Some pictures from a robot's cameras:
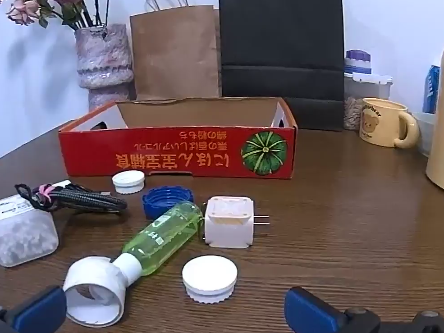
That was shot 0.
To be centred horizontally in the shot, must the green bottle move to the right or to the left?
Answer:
right
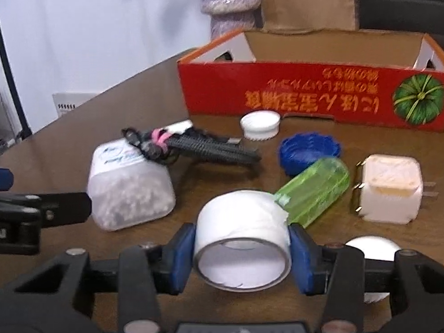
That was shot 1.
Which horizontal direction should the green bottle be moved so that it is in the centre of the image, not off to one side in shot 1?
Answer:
left
